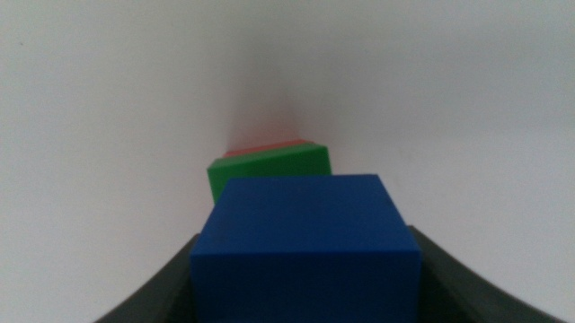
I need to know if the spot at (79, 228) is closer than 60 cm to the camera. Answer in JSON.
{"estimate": true}
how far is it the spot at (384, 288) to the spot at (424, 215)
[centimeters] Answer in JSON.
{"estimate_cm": 19.2}
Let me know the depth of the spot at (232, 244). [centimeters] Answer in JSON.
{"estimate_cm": 9.7}
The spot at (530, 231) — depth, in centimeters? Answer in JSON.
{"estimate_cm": 28.1}
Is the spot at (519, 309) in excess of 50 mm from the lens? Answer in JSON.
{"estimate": true}
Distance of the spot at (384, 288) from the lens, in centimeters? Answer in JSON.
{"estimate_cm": 9.4}
